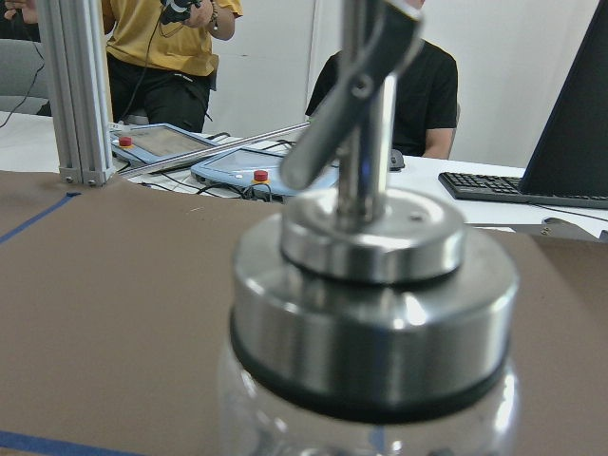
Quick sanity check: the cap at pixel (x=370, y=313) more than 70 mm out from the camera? Yes.
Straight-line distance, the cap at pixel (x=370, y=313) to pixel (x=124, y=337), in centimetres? 25.6 cm.
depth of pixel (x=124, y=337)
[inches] 13.8 in.
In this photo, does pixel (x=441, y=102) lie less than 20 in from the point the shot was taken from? No.
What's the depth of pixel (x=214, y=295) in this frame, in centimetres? 41.0 cm.
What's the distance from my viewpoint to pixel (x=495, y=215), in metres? 0.900 m.
